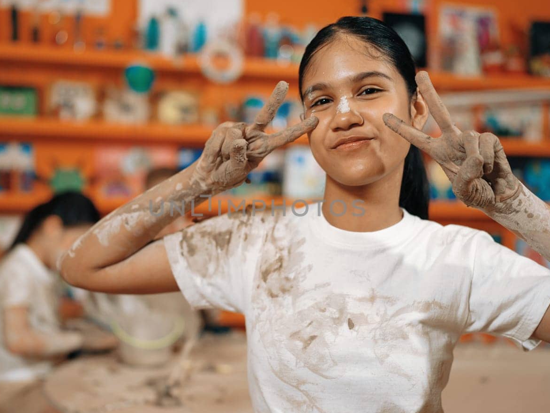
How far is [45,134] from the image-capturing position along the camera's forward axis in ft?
10.2

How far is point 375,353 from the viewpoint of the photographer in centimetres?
82

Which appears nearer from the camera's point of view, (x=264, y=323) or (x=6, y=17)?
(x=264, y=323)

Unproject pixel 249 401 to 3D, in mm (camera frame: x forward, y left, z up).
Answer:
(1302, 61, -466)

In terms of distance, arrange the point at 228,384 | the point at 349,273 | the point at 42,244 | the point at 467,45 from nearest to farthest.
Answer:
the point at 349,273, the point at 228,384, the point at 42,244, the point at 467,45

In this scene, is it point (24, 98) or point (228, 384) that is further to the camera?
point (24, 98)

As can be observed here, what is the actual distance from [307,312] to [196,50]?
2.61 m

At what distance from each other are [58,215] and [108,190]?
95 cm

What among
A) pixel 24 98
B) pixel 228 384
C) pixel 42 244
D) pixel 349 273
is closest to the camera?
pixel 349 273

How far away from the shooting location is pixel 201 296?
956 millimetres

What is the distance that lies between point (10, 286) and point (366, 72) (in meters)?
1.63

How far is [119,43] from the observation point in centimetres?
309

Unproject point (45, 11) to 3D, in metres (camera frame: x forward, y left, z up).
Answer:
(3.13, 1.33, 1.13)

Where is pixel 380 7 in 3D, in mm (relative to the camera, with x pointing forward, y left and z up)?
(3569, -680, 1291)

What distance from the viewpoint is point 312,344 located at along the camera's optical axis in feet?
2.78

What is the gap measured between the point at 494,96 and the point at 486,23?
1.88 feet

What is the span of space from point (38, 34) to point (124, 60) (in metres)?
0.50

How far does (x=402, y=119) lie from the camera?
0.87m

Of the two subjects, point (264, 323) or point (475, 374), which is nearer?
point (264, 323)

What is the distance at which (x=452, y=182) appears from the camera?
0.76 meters

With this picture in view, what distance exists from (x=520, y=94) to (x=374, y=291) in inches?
125

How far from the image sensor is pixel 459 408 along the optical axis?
50.8 inches

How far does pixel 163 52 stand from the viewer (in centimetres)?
310
